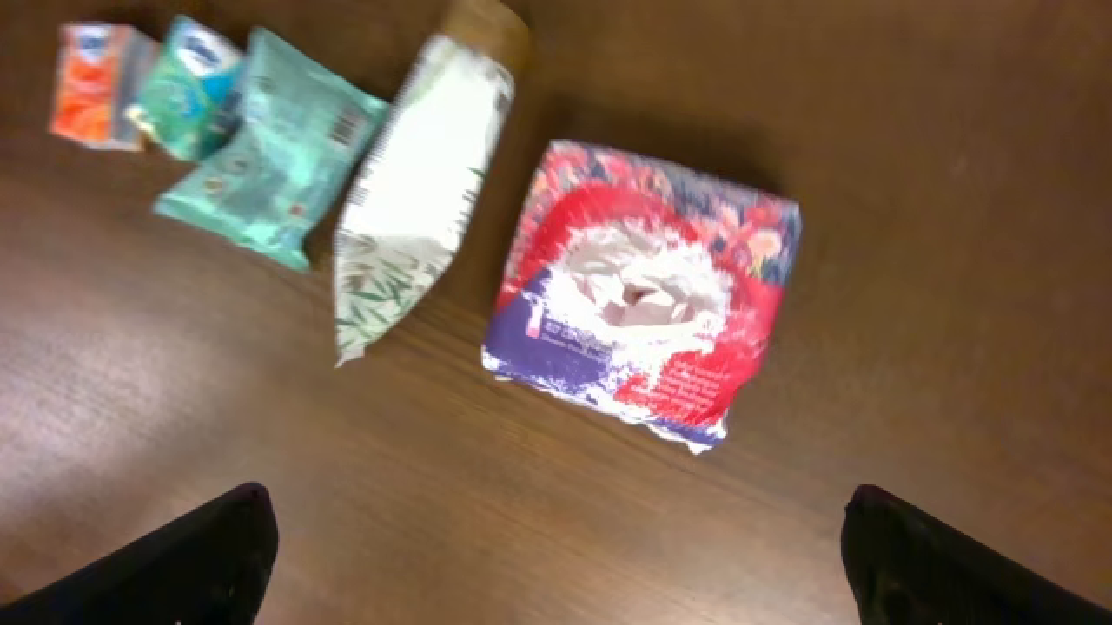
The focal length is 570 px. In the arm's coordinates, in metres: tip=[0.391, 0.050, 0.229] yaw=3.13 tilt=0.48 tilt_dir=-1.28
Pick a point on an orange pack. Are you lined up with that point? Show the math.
Orange pack: at (106, 58)
Going straight down, the gripper lands at: (609, 392)
Gap right in the image ≈ -0.321 m
Gap up in the image ≈ 0.200 m
Image right, in the arm's axes = (cos(yaw), sin(yaw)) = (cos(3.13), sin(3.13)) = (-1.000, 0.012)
Image up, in the arm's axes = (-sin(yaw), cos(yaw)) = (-0.012, -1.000)
Move = gap right × image right + gap up × image up = -0.321 × (-1.000, 0.012) + 0.200 × (-0.012, -1.000) = (0.319, -0.204) m
Target = tip + move = (0.391, 0.050) + (0.319, -0.204) = (0.710, -0.154) m
Length of the move = √(0.319² + (-0.204)²) = 0.379 m
Lined up (within 0.02 m)? 0.379 ≥ 0.02, so no
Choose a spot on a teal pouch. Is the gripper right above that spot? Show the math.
Teal pouch: at (256, 197)
Going straight down, the gripper lands at: (609, 392)
Gap right in the image ≈ -0.202 m
Gap up in the image ≈ 0.105 m
Image right, in the arm's axes = (cos(yaw), sin(yaw)) = (cos(3.13), sin(3.13)) = (-1.000, 0.012)
Image up, in the arm's axes = (-sin(yaw), cos(yaw)) = (-0.012, -1.000)
Move = gap right × image right + gap up × image up = -0.202 × (-1.000, 0.012) + 0.105 × (-0.012, -1.000) = (0.201, -0.107) m
Target = tip + move = (0.391, 0.050) + (0.201, -0.107) = (0.592, -0.057) m
Length of the move = √(0.201² + (-0.107)²) = 0.228 m
Lined up (within 0.02 m)? 0.228 ≥ 0.02, so no
